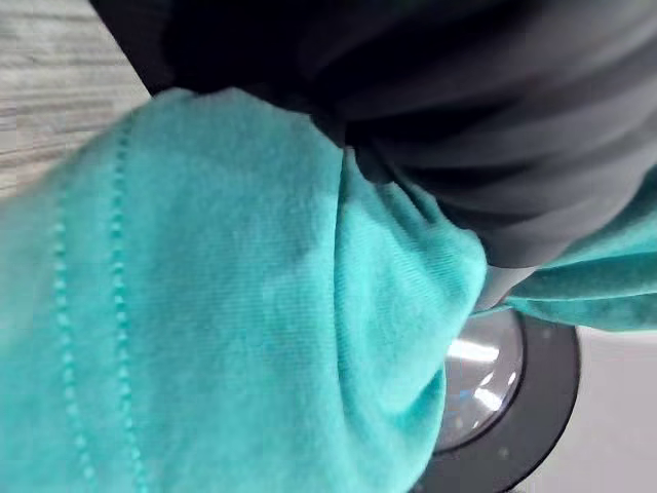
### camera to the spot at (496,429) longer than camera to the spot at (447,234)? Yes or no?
yes

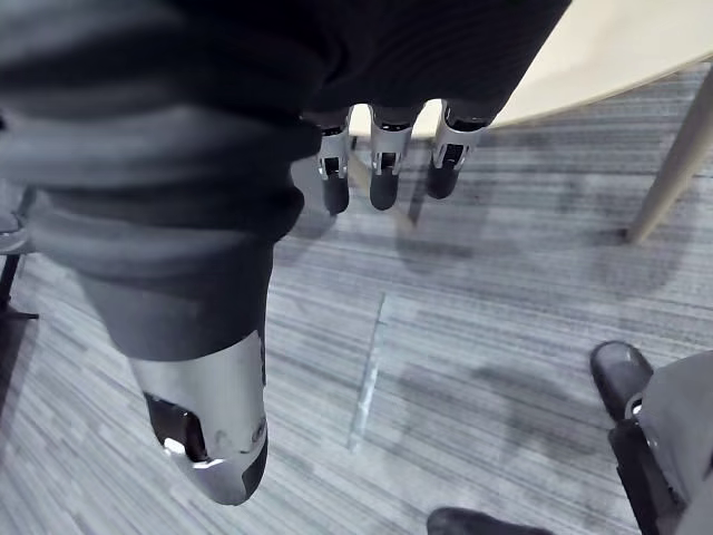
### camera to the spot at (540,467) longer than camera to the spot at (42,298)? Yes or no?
no

